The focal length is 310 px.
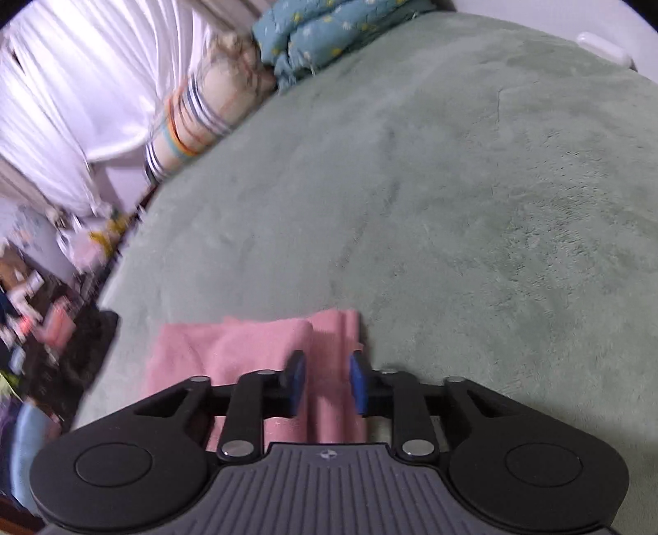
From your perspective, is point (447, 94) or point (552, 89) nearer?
point (552, 89)

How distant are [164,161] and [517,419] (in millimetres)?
1435

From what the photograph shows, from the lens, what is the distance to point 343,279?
0.254m

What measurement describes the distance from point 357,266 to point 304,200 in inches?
6.00

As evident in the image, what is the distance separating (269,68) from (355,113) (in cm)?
82.5

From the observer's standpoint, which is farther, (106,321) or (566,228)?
(106,321)

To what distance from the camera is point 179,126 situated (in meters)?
1.002

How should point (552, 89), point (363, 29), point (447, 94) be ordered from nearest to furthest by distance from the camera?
point (552, 89) → point (447, 94) → point (363, 29)

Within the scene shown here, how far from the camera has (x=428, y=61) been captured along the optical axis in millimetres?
419

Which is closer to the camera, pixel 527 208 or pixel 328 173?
pixel 527 208

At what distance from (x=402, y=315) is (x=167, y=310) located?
39.0cm

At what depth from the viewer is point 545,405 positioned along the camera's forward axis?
12.0 centimetres

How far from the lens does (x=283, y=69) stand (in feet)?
2.896

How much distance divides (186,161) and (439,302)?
1.283 metres

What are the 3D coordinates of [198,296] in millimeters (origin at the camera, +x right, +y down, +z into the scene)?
(-184, 15, 396)

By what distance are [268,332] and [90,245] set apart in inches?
57.00

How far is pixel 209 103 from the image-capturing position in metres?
0.918

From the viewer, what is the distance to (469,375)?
0.509ft

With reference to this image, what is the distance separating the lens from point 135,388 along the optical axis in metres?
0.388

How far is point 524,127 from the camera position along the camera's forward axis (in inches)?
8.64

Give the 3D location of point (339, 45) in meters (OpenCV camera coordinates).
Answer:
(0.026, -0.769, 0.754)

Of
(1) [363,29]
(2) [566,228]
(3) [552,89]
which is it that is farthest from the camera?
(1) [363,29]

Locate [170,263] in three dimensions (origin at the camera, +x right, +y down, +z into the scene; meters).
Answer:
(-0.314, -0.044, 0.540)
